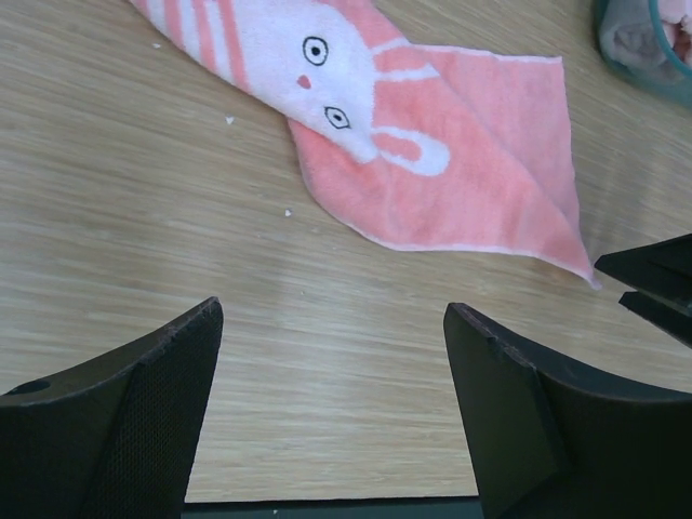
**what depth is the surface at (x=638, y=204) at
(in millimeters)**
Around 481 millimeters.

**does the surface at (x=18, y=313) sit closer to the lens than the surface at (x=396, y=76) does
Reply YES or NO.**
YES.

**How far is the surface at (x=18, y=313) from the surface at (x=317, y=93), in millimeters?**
I get 234 millimeters.

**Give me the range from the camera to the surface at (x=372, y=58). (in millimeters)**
The camera is 318 millimeters from the surface at (x=372, y=58).

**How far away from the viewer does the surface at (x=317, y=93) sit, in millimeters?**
The surface at (x=317, y=93) sits about 299 millimeters away.

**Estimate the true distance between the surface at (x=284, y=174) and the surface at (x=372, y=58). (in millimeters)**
I'd say 110 millimeters.

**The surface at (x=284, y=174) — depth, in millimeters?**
Depth: 312 millimeters.

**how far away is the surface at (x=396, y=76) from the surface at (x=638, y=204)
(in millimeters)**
approx 341 millimeters

